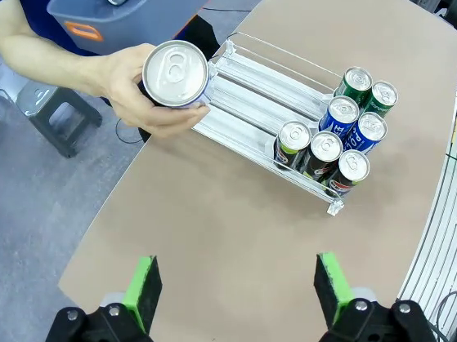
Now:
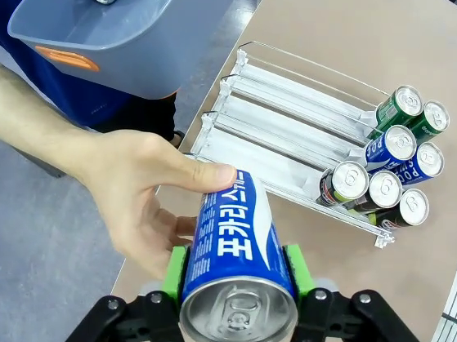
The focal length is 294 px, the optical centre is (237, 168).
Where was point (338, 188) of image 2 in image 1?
[284, 140]
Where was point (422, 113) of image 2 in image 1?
[369, 89]
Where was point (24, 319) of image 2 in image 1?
[12, 286]
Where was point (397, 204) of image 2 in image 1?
[336, 159]
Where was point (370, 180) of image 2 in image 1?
[313, 137]
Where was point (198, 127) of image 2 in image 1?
hidden
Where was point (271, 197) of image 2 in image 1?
[236, 158]
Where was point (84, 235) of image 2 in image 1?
[83, 213]
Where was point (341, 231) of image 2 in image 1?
[296, 194]
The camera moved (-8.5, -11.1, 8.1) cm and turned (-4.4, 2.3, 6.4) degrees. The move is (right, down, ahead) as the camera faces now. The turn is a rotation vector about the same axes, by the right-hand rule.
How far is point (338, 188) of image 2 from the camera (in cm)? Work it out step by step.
In image 1: (284, 140)
Lens distortion: small
Without the rotation = (284, 140) rotated by (4.4, -2.3, -6.4) degrees = (268, 113)
Parallax in y = 113 − 188 = -75 px
Pixels from centre = 113 − 168 = -55 px
Depth = (focal length × move down − pixels from centre × move ahead) ÷ parallax = (294 × (-11.1) − (-55) × 8.1) ÷ (-75) = (-3263.4 − (-445.5)) ÷ (-75) = -2817.9 ÷ (-75) = 37.6 cm
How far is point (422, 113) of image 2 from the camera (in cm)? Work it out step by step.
In image 1: (369, 89)
Lens distortion: too large to triangulate
Depth by eye ≈ 37.7 cm
